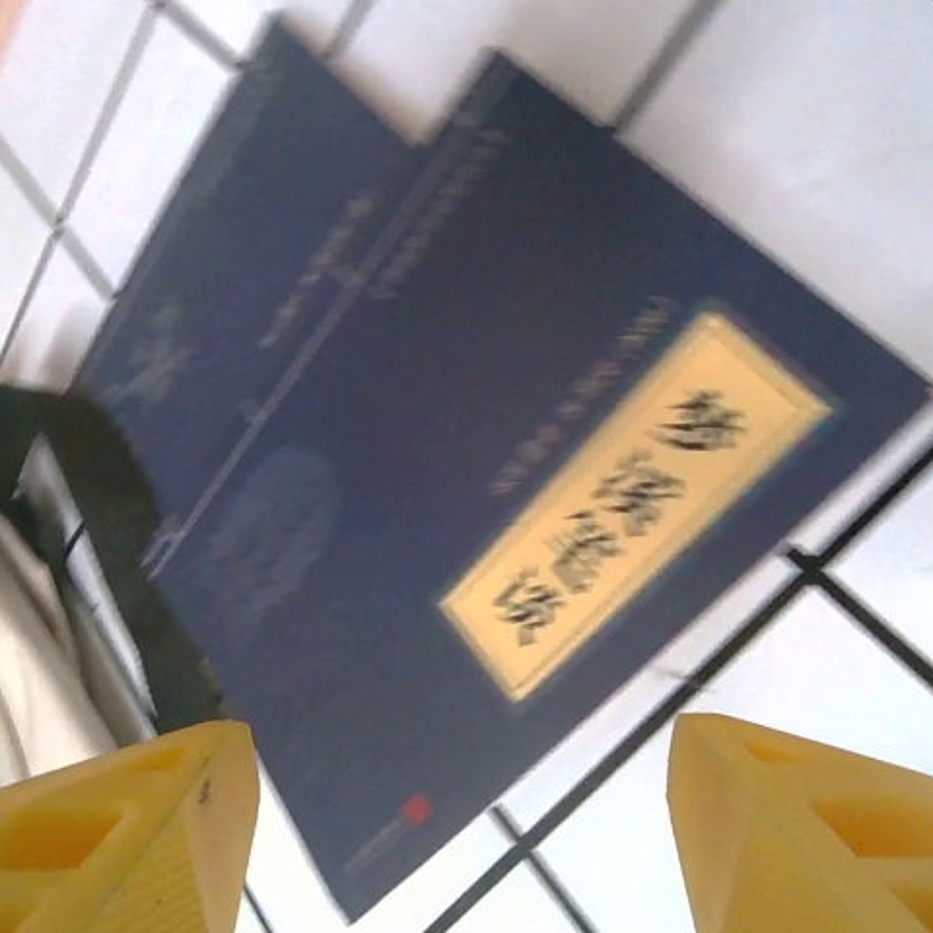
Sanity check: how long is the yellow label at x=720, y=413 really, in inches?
approx. 4 in
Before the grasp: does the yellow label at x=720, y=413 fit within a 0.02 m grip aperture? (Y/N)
N
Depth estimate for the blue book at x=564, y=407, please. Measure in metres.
approx. 0.17 m
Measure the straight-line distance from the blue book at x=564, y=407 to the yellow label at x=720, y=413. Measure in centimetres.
approx. 3 cm
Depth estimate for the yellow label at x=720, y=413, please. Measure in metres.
approx. 0.15 m
